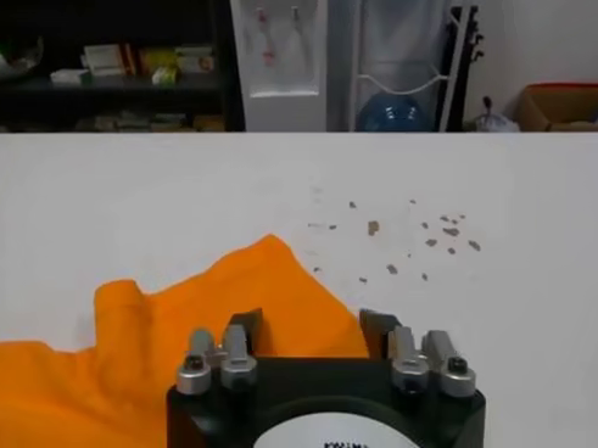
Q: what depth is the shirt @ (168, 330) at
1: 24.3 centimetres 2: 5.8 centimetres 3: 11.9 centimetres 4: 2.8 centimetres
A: 1
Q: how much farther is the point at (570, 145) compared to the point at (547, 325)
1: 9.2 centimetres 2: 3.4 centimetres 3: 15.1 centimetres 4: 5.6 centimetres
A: 3
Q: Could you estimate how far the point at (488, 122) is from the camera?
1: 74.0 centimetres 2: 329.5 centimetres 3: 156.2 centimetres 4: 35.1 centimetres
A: 3
